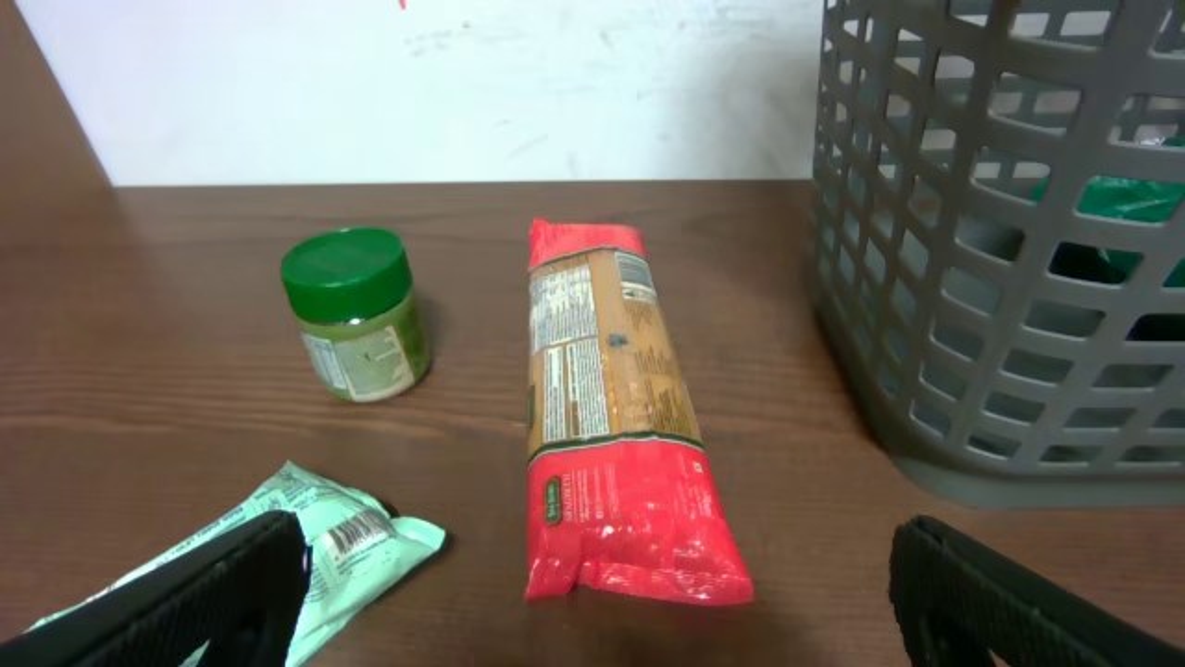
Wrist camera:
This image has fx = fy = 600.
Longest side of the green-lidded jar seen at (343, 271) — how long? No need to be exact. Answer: 4 in
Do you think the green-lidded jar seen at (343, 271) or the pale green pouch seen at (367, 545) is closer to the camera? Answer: the pale green pouch
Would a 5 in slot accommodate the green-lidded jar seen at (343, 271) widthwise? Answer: yes
